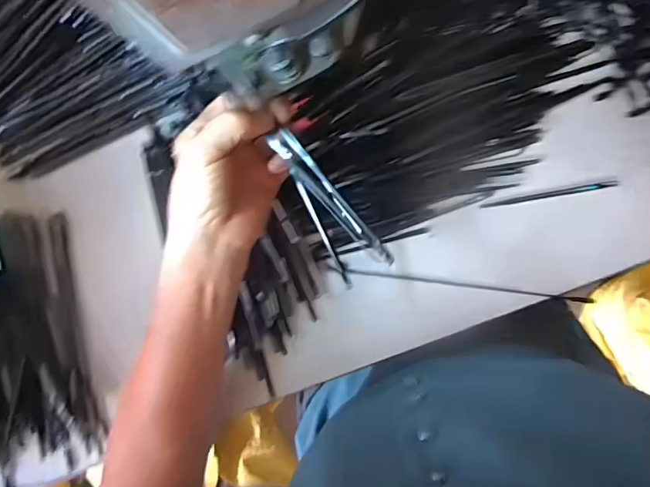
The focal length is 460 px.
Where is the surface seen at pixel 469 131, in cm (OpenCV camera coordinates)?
(11.1, -8.5, 34.8)

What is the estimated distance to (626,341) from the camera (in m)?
0.865

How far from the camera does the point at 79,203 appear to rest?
410 mm

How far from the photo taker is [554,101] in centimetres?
33.8

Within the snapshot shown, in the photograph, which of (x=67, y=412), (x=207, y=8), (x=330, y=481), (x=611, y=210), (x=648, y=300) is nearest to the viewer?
(x=207, y=8)

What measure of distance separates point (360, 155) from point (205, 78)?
0.136 meters

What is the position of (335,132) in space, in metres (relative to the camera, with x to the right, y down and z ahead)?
(0.009, -0.086, 0.362)

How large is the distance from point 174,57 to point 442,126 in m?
0.207

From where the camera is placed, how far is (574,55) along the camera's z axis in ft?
1.094

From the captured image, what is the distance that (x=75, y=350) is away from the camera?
397 millimetres

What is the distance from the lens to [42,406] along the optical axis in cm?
39.4

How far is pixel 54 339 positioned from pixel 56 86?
0.209 meters

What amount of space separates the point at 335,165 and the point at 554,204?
0.167 metres

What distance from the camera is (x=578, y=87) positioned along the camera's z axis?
1.093 ft

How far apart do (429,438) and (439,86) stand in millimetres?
250

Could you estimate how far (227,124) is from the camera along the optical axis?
279 millimetres

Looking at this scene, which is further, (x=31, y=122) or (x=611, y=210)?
(x=31, y=122)

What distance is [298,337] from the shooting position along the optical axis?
37.0 centimetres

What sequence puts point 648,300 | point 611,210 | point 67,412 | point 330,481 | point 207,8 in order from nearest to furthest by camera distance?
point 207,8 → point 330,481 → point 611,210 → point 67,412 → point 648,300

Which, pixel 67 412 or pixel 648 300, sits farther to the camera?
pixel 648 300

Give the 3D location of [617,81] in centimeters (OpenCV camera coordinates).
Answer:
(21.3, -11.8, 32.6)

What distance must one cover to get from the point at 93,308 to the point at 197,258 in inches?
6.82

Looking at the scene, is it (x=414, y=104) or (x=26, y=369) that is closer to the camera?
(x=414, y=104)
